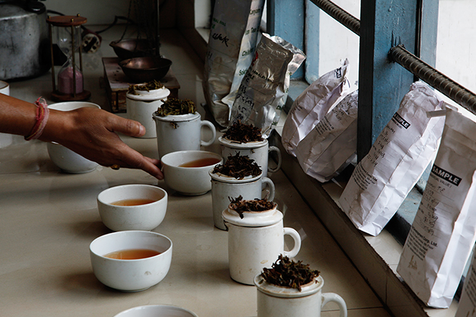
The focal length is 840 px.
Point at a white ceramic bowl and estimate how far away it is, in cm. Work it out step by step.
Location: (131, 267)
Endpoints: (91, 262), (171, 258)
Size in pixels = √((171 - 91)² + (262 - 258)²) = 80 px
Physical size ≈ 9.3 cm
Depth = focal length · physical size / size in pixels = 840 · 9.3 / 80 = 97.7 cm
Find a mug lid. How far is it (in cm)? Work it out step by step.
Location: (253, 217)
Endpoints: (222, 216), (282, 217)
Size in pixels = √((282 - 222)² + (217 - 216)²) = 60 px
Physical size ≈ 7.0 cm
Depth = focal length · physical size / size in pixels = 840 · 7.0 / 60 = 98.0 cm
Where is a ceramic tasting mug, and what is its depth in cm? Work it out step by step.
Location: (256, 242)
Endpoints: (230, 275), (281, 213)
Size in pixels = √((281 - 230)² + (275 - 213)²) = 80 px
Physical size ≈ 9.5 cm
Depth = focal length · physical size / size in pixels = 840 · 9.5 / 80 = 99.8 cm
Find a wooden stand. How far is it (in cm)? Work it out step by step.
Location: (124, 82)
Endpoints: (105, 82), (179, 87)
Size in pixels = √((179 - 105)² + (87 - 82)²) = 74 px
Physical size ≈ 15.4 cm
Depth = focal length · physical size / size in pixels = 840 · 15.4 / 74 = 174.8 cm
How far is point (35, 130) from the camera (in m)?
1.170
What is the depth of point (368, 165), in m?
1.037
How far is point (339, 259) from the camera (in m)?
1.074
